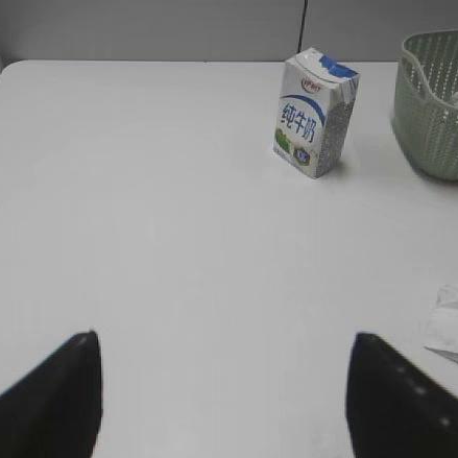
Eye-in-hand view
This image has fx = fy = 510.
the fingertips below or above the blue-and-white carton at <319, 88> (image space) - below
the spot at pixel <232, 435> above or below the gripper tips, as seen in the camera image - below
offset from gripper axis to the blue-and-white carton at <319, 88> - 89 millimeters to the right; 35 millimeters up
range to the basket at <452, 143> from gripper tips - 428 millimeters
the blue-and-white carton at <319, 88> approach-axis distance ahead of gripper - 377 millimeters
